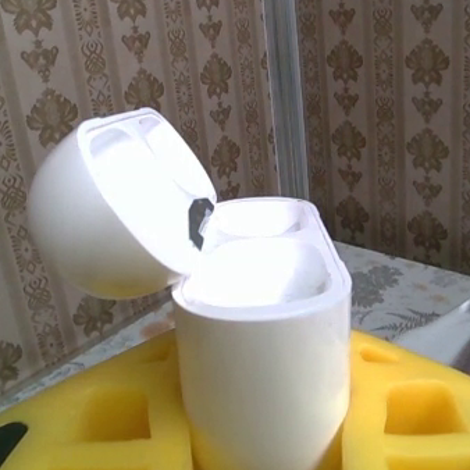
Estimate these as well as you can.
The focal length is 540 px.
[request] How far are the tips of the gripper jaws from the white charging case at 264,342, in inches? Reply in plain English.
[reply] The Euclidean distance from the gripper fingertips to the white charging case at 264,342 is 1.5 inches.
